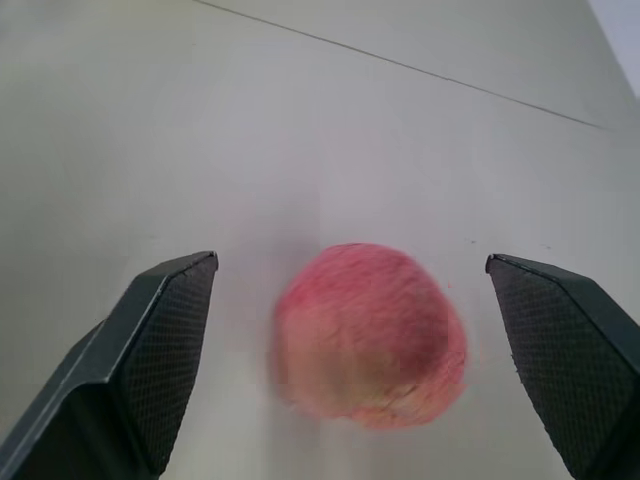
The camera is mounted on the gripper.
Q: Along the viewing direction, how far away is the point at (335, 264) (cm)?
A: 12.0 cm
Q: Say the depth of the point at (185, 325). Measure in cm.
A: 8.0 cm
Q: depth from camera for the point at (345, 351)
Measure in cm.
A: 10.2 cm
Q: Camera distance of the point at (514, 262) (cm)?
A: 9.1 cm
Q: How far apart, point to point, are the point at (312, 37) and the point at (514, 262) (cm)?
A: 23.2 cm
